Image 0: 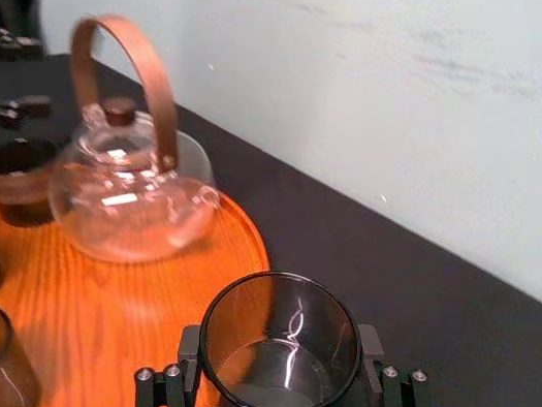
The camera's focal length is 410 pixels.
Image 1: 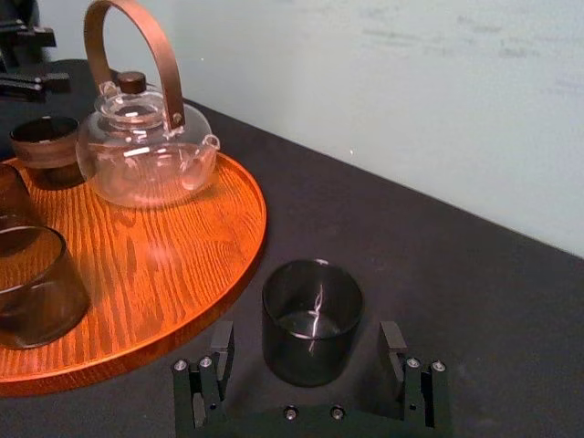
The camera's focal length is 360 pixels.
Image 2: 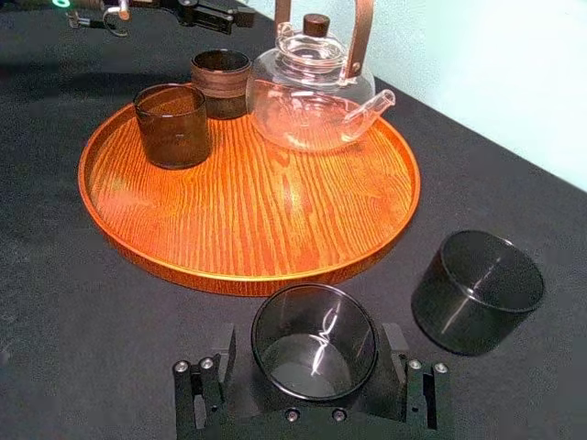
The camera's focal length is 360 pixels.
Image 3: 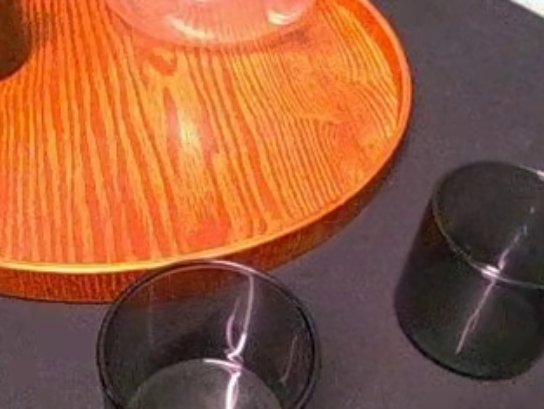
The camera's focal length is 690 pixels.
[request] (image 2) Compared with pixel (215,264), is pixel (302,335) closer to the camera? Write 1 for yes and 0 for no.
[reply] 1
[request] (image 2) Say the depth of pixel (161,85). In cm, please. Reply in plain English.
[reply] From where the picture was taken, pixel (161,85) is about 35.6 cm away.
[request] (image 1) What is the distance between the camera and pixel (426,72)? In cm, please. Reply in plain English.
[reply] The depth of pixel (426,72) is 37.3 cm.
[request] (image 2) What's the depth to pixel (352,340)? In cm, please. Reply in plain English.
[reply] Pixel (352,340) sits 19.6 cm from the camera.
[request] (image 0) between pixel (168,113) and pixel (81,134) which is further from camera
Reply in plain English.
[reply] Of pixel (168,113) and pixel (81,134), the camera is farther from pixel (81,134).
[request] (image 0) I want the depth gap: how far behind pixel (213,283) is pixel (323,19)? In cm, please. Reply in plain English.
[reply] The distance from the camera to pixel (323,19) exceeds that to pixel (213,283) by 6.8 cm.
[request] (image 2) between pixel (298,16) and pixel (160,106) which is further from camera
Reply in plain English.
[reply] Comparing pixel (298,16) with pixel (160,106), the object at greater depth is pixel (298,16).
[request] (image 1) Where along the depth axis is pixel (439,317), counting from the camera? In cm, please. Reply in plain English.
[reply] The estimated depth of pixel (439,317) from the camera is 29.1 cm.
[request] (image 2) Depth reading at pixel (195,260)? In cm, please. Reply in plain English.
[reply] The camera sees pixel (195,260) at a depth of 27.8 cm.
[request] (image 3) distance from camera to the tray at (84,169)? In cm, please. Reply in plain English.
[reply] From the lens, the tray at (84,169) is about 32.7 cm away.
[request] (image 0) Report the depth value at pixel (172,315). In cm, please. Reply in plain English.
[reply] The range from the camera to pixel (172,315) is 30.6 cm.
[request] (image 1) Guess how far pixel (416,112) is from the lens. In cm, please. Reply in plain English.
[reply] The z-distance from the camera to pixel (416,112) is 40.0 cm.
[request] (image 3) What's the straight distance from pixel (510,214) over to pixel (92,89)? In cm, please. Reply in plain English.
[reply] Straight-line distance, pixel (510,214) to pixel (92,89): 22.6 cm.
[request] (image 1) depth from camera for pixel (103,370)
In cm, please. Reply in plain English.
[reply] Judging by eye, pixel (103,370) is 23.0 cm from the camera.
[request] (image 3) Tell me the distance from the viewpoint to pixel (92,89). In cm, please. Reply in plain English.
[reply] Pixel (92,89) has a depth from the camera of 37.4 cm.
